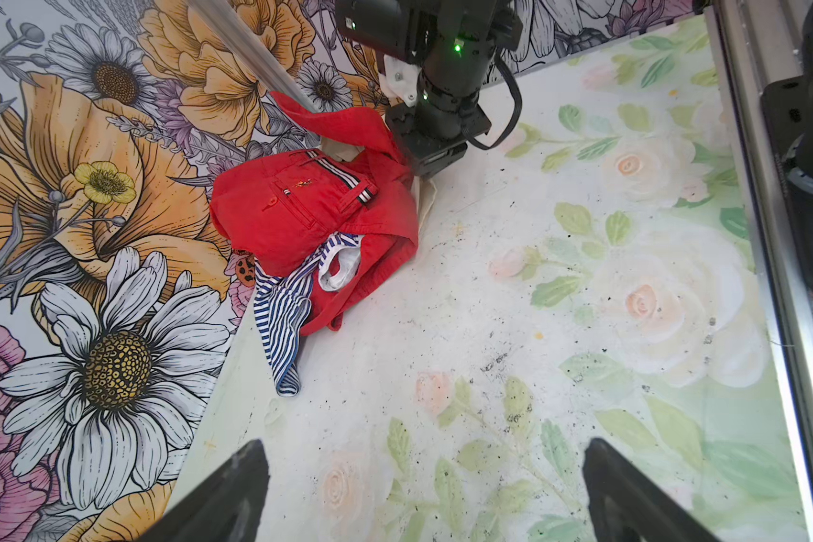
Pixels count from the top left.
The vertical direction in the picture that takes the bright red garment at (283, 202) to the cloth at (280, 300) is down.
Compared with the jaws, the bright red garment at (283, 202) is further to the left in the image.
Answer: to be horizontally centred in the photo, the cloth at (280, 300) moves right.
